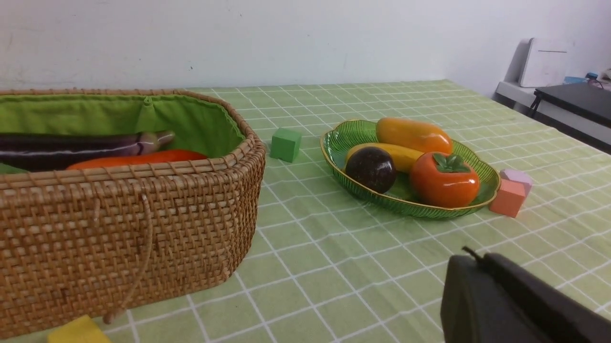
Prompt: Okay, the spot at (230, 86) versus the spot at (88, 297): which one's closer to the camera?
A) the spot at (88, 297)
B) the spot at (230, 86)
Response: A) the spot at (88, 297)

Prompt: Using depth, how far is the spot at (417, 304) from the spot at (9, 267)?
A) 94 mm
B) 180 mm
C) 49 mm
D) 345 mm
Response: D) 345 mm

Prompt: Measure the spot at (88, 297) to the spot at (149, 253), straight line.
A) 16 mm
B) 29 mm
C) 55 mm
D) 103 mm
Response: C) 55 mm

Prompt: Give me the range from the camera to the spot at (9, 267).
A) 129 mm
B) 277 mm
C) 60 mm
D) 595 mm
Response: B) 277 mm

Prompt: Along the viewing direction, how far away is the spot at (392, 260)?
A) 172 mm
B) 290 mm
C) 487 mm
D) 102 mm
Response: C) 487 mm

